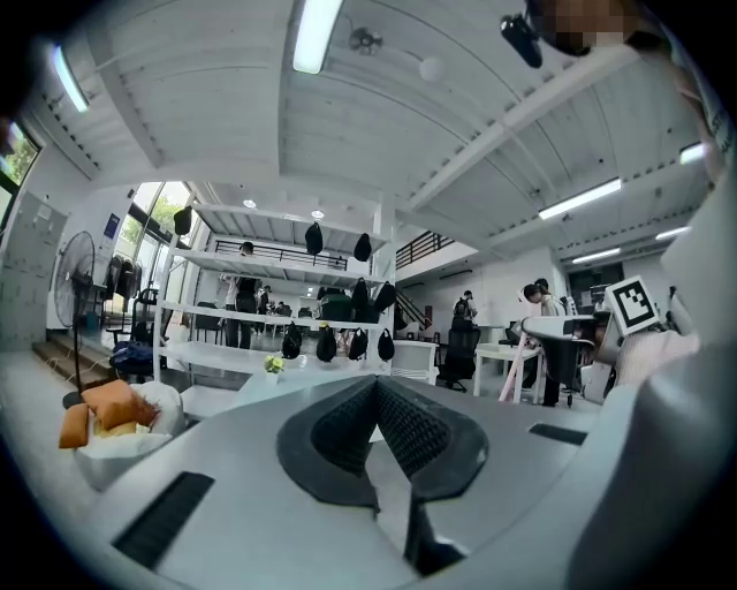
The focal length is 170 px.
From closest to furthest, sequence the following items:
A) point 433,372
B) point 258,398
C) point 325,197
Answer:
point 258,398
point 433,372
point 325,197

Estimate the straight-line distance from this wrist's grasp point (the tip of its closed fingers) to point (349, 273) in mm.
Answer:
1374

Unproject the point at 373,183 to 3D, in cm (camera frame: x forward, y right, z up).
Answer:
(220.5, 3.1, 153.3)

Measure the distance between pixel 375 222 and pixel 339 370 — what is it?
1895 millimetres

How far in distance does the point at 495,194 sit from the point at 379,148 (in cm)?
177.9

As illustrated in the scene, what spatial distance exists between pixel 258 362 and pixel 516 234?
431.5 cm

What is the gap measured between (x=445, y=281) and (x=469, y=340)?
342.4cm

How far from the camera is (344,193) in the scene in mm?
2102

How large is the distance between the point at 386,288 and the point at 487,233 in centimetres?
303.8

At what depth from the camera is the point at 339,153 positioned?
1.708 m

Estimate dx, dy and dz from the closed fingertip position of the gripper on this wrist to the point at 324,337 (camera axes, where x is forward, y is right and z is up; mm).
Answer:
(1144, -361, -276)

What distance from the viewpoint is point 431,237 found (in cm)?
505.2

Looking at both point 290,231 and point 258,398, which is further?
point 290,231

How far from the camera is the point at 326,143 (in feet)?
5.096

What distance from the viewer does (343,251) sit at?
2.058 meters

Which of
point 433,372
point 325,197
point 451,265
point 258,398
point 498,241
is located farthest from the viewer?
point 451,265

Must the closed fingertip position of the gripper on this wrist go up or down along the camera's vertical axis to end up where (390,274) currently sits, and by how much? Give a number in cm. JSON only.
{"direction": "up", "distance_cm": 22.5}

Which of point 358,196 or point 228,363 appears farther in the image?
point 358,196

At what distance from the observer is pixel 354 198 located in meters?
2.159

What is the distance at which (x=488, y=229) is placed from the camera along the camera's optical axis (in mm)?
2983

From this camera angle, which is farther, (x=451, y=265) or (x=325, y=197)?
(x=451, y=265)

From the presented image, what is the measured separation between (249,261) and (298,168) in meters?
1.561

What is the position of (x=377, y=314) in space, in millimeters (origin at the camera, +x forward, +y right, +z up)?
(1719, 57, -209)

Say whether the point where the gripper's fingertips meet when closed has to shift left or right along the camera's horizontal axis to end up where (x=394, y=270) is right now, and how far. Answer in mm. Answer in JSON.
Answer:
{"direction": "right", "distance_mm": 211}

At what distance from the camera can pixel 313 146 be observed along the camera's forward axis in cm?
158.7

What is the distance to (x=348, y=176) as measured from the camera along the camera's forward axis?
2.093 m

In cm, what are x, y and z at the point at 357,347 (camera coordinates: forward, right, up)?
(131.0, -10.7, -42.3)
